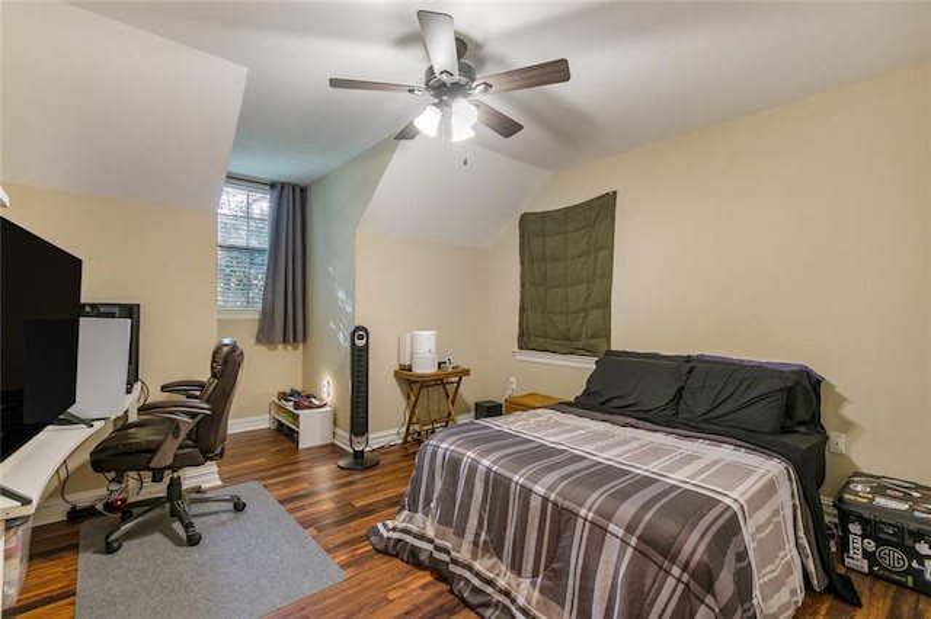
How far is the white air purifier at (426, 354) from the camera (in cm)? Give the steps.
Endpoints: (424, 330), (424, 373)
True size ≈ 39.9 cm
Apparent size = 373 - 330 = 43 px
Focal length ≈ 420 px
Depth = focal length * true size / apparent size = 420 * 39.9 / 43 = 389.7 cm
